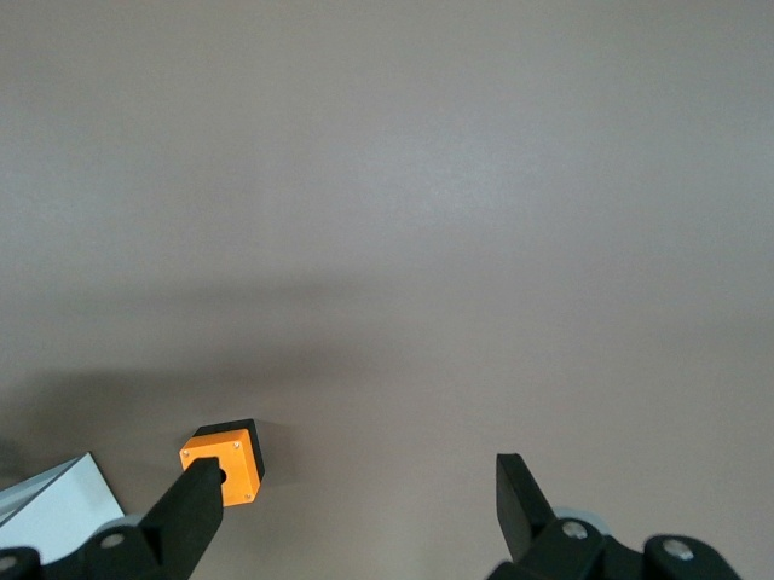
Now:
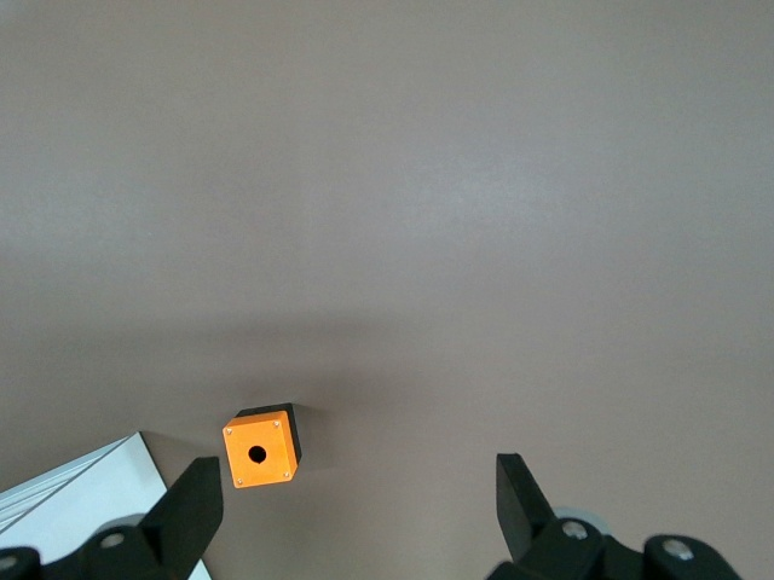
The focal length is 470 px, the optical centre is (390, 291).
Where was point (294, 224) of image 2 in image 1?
[252, 232]
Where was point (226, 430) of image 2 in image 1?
[183, 453]
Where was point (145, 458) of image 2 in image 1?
[96, 483]
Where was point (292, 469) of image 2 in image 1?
[254, 489]
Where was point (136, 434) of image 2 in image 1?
[86, 454]
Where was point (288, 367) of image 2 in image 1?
[249, 382]
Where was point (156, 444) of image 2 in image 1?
[109, 466]
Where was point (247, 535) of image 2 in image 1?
[209, 553]
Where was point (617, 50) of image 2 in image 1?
[590, 53]
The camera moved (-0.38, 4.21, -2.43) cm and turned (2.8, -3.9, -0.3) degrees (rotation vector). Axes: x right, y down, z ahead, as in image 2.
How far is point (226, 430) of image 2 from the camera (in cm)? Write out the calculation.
In image 1: (183, 453)
Lens distortion: small
Corrected for the turn = (183, 453) rotated by (-2.8, 3.9, 0.3) degrees = (216, 473)
Disparity in y = 473 - 430 = 43 px
Pixels from centre = 473 - 291 = 182 px
Depth = (focal length * move down - pixels from centre * move ahead) / disparity = (470 * 4.21 - 182 * (-2.43)) / 43 = (1978.7 - (-442.26)) / 43 = 2420.96 / 43 = 56.3 cm
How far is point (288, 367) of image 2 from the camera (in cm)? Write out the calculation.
In image 1: (249, 382)
Lens distortion: small
Corrected for the turn = (249, 382) rotated by (-2.8, 3.9, 0.3) degrees = (281, 404)
Disparity in y = 404 - 367 = 37 px
Pixels from centre = 404 - 291 = 113 px
Depth = (focal length * move down - pixels from centre * move ahead) / disparity = (470 * 4.21 - 113 * (-2.43)) / 37 = (1978.7 - (-274.59)) / 37 = 2253.29 / 37 = 60.9 cm
